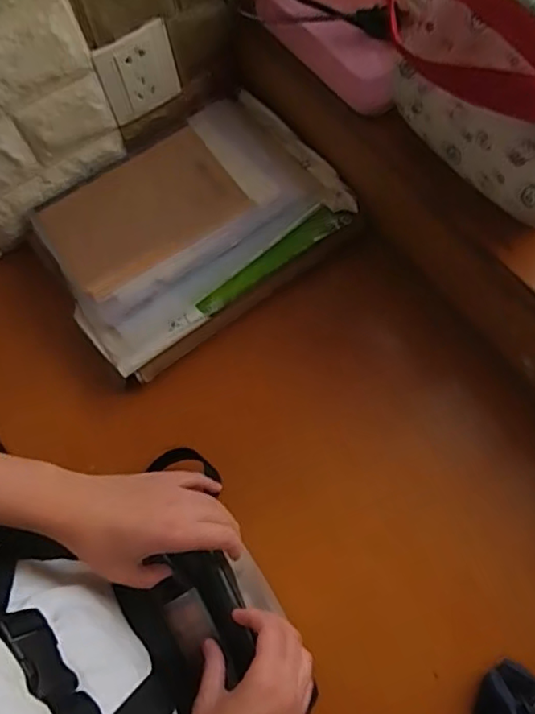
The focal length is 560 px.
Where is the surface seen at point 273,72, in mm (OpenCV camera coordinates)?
(10, -329, 713)

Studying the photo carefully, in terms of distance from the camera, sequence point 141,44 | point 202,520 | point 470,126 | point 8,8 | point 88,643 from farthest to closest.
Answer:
point 141,44 → point 8,8 → point 470,126 → point 202,520 → point 88,643

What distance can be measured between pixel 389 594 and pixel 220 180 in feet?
1.660

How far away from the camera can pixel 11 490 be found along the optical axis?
390mm

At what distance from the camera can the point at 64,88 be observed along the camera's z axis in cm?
63.0

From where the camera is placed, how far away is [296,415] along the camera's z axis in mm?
667

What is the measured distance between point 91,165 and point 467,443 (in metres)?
0.552

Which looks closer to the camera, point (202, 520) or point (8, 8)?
point (202, 520)

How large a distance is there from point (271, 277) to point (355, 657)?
0.426 m

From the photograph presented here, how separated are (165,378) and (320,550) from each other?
10.54 inches

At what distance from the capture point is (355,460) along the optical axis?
653mm

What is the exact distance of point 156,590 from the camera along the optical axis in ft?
1.551

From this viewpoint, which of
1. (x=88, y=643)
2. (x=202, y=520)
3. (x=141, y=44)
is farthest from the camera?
(x=141, y=44)

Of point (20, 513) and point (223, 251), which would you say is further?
point (223, 251)

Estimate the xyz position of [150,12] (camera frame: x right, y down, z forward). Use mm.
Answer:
(-115, -344, 633)

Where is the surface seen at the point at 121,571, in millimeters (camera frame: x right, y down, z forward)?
(-110, 163, 419)

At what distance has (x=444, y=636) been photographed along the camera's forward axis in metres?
0.557

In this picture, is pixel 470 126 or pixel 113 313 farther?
pixel 113 313

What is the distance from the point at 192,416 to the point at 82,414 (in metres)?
0.124

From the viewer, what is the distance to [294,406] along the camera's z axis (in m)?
0.670

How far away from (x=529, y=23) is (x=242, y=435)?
0.468 meters

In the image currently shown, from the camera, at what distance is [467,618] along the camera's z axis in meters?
0.564

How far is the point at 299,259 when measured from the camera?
0.676 m
